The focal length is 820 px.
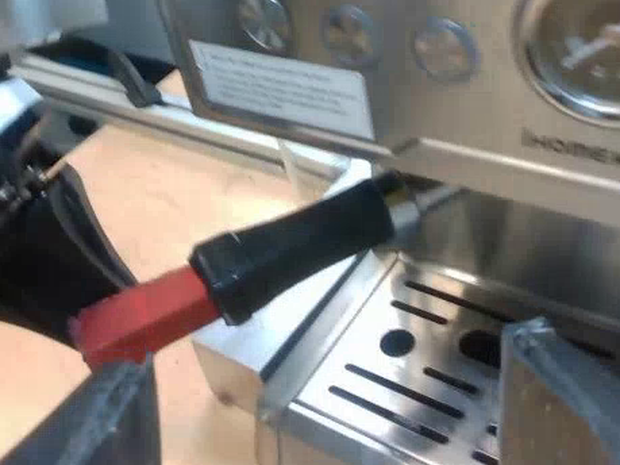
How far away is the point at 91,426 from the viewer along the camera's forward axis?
0.09 m

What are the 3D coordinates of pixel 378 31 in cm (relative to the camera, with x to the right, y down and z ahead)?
(1.9, -5.6, 23.0)

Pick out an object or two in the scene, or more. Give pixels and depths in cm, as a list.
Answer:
- round gauge (608, 38): 19.3 cm
- drip tray (432, 342): 42.7 cm
- handle (297, 234): 36.2 cm
- white label (284, 85): 26.7 cm

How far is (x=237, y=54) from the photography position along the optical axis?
27.1 cm

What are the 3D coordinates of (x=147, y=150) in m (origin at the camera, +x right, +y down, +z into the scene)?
(-0.139, -0.070, 0.705)

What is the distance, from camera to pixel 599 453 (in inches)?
3.24

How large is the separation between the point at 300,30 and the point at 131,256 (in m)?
0.39

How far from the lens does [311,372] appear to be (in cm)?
42.8

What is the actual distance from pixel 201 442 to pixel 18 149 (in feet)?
0.78

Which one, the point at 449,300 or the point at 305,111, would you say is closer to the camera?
the point at 305,111

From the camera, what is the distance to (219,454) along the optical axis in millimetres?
468

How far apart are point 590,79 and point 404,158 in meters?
0.07

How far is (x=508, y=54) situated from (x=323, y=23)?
0.06 m

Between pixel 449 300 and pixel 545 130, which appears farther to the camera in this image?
pixel 449 300

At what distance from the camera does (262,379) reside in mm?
443

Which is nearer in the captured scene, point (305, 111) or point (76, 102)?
point (305, 111)

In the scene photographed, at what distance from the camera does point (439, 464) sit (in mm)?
376

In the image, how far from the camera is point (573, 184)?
8.90 inches
